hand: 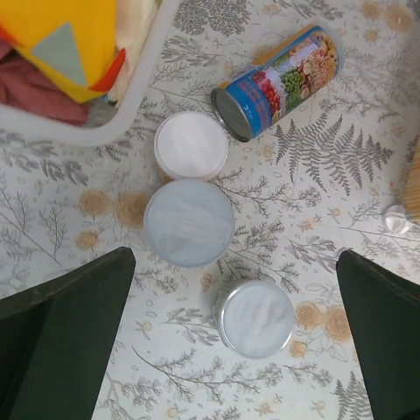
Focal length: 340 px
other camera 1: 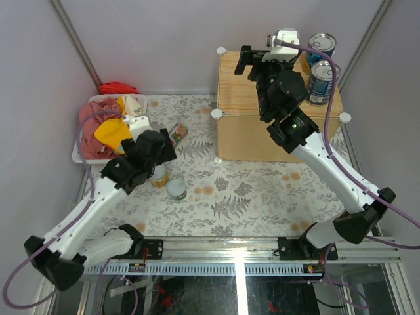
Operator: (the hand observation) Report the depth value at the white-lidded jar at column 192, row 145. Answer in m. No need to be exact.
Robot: The white-lidded jar at column 192, row 145 sits about 0.30m away.
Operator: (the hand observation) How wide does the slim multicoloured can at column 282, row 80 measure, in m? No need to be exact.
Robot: Around 0.06m across.
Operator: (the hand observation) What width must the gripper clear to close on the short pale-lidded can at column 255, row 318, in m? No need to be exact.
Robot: Around 0.07m, I'd say.
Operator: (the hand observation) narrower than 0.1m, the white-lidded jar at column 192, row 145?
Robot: yes
